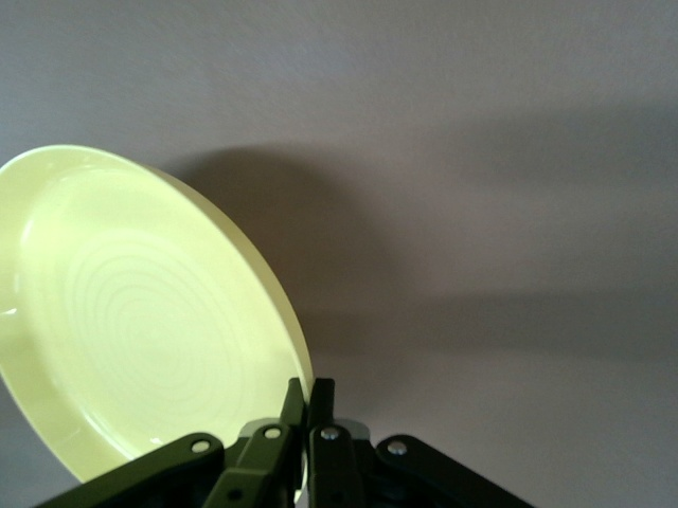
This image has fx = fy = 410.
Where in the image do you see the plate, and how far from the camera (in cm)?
column 126, row 328, 20.0 cm
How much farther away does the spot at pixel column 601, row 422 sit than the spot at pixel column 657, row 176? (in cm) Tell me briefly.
That's about 4.8 cm.
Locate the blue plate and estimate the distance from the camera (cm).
I can't answer that: there isn't a blue plate in the photo.
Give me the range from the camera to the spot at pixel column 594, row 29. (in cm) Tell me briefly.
16.0 cm or so.
